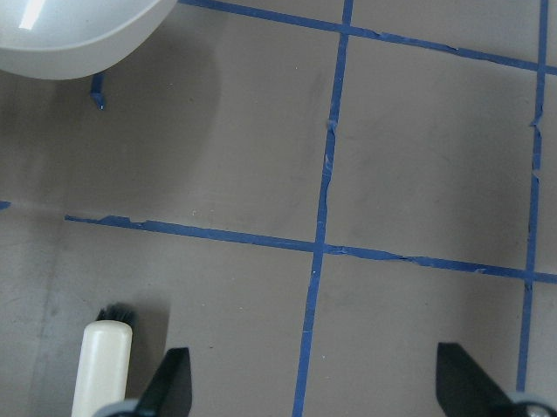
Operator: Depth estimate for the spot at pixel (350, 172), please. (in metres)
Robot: 0.428 m
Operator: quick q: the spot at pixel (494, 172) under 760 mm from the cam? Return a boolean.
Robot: true
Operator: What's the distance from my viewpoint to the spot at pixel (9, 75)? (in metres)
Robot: 0.396 m
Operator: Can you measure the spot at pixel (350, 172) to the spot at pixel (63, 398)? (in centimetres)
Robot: 35.4 cm
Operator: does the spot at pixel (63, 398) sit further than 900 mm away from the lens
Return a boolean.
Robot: false
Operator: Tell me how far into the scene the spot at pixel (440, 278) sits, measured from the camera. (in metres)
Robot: 0.430 m
